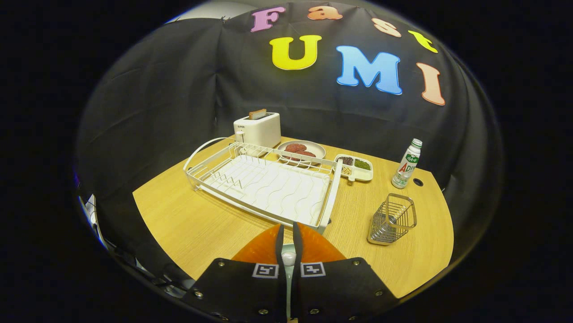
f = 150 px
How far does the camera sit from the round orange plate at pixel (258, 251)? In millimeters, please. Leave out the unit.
87
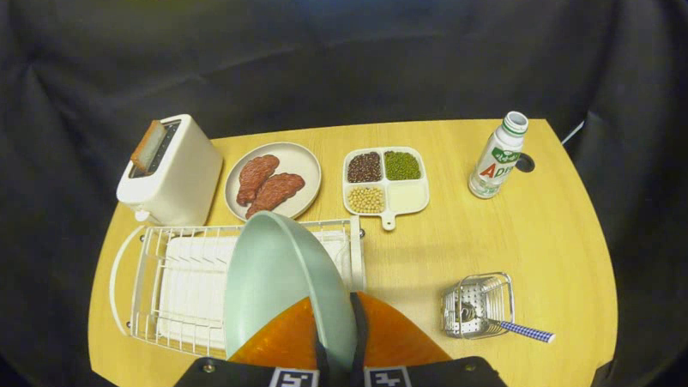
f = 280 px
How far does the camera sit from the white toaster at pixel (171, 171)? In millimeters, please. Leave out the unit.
411
